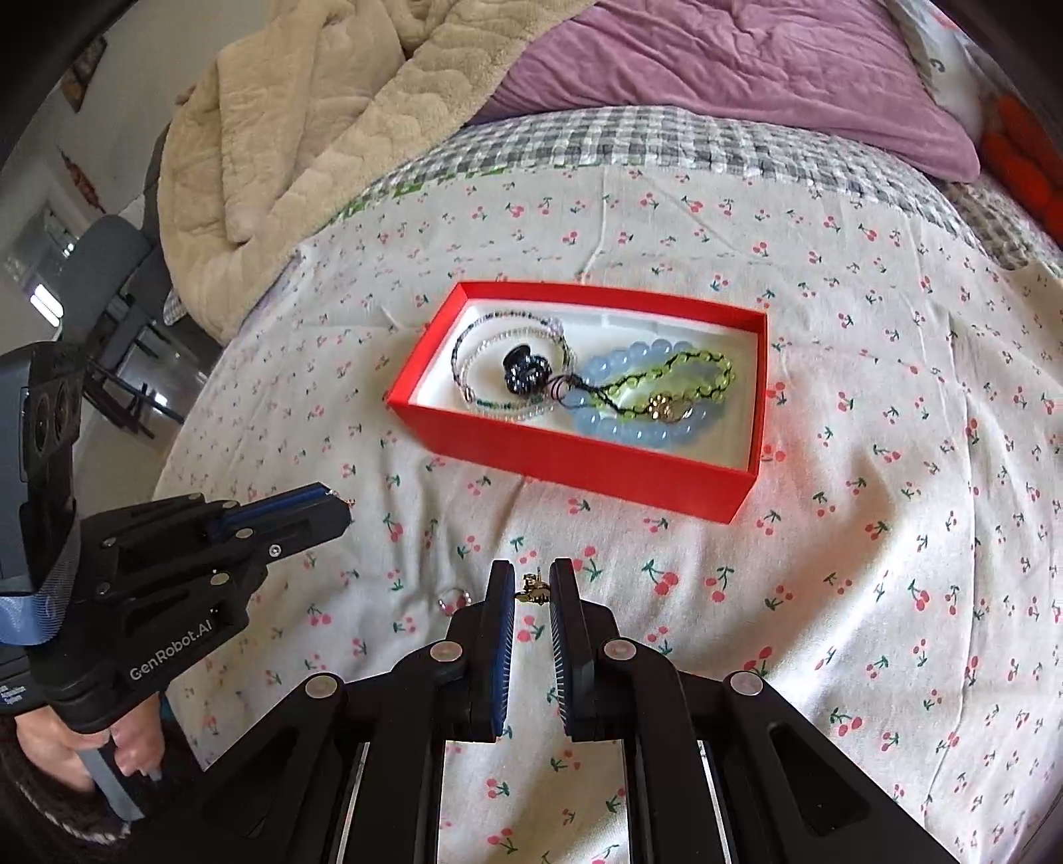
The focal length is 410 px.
A straight line from the red box at (655, 478) to the dark charm at (529, 370) would be 80 millimetres long.
Of the beige blanket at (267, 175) and the dark charm, the camera is farther from the beige blanket.
The dark charm has a width of 25 millimetres.
In this image, the depth of the red box is roughly 170 millimetres.
